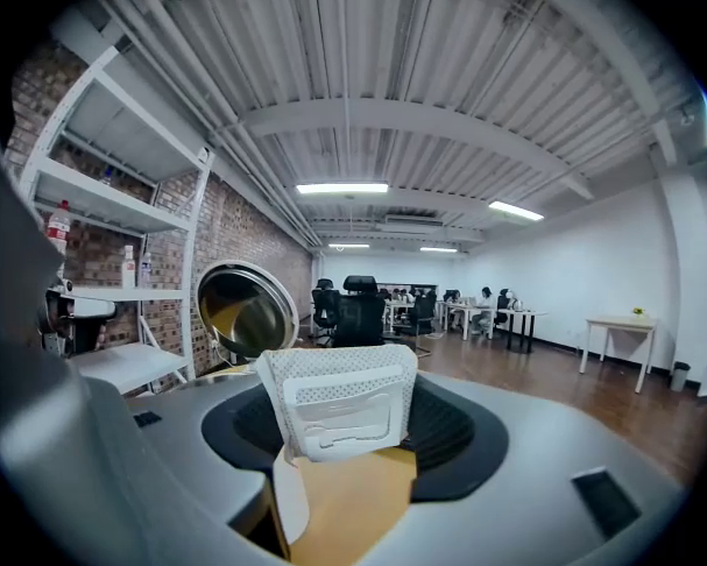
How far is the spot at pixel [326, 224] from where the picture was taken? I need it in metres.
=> About 4.294 m.
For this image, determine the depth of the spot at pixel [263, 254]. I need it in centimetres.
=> About 278.9 cm.
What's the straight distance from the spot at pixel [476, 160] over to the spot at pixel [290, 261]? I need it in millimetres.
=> About 3956 mm.
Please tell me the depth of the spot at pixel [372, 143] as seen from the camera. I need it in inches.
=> About 73.1 in.
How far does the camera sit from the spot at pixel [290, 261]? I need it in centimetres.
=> About 394.2 cm.
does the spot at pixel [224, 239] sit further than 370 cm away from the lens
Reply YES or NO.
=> NO.
